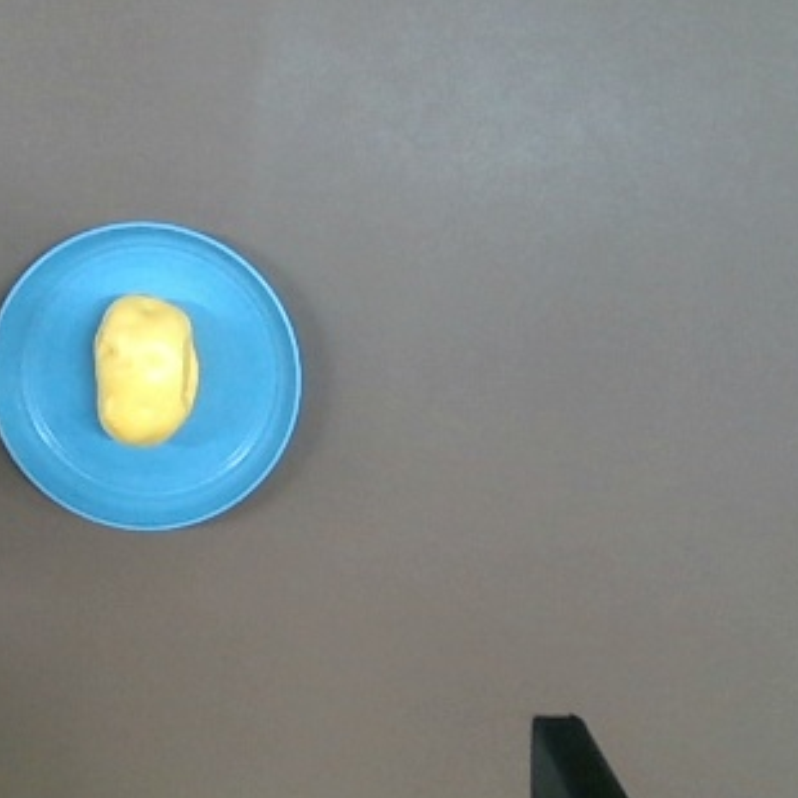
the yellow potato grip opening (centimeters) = 6
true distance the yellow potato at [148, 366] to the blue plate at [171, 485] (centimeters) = 10
